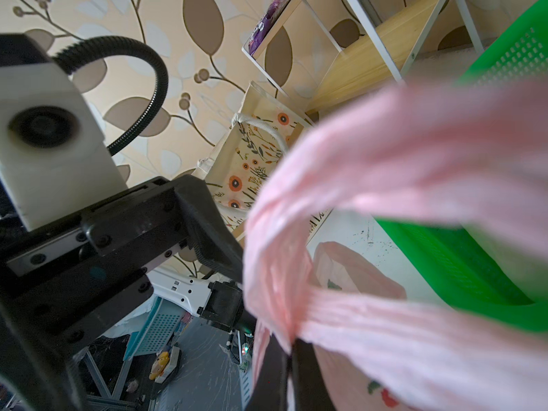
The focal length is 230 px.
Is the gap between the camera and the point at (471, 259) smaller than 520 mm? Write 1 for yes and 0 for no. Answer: 1
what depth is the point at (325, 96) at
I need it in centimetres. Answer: 53.2 cm
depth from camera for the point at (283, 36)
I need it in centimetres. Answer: 62.8 cm
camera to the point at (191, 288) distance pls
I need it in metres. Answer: 0.477 m
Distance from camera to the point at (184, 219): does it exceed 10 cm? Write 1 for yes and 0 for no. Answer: 1
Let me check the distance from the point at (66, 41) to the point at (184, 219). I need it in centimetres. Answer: 65.5 cm
